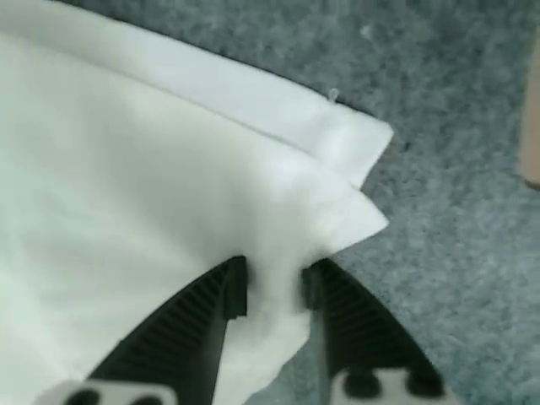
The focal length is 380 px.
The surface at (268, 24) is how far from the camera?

The surface at (268, 24) sits about 9.2 centimetres away.

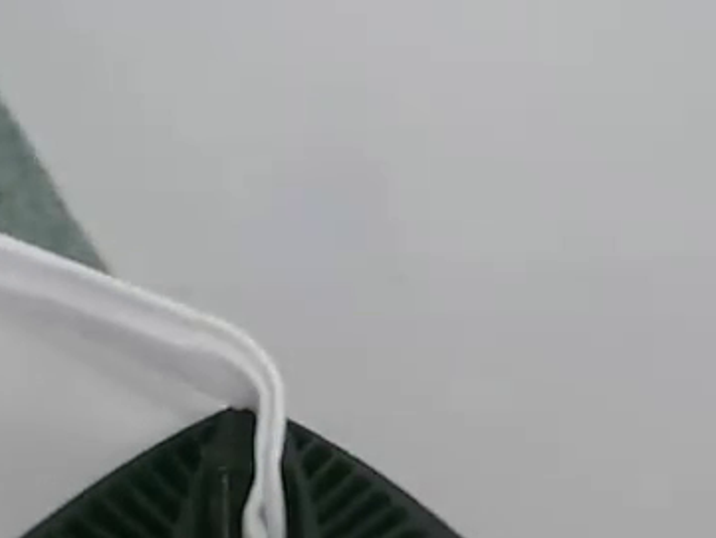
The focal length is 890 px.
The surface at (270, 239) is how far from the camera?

The surface at (270, 239) sits about 35.3 centimetres away.

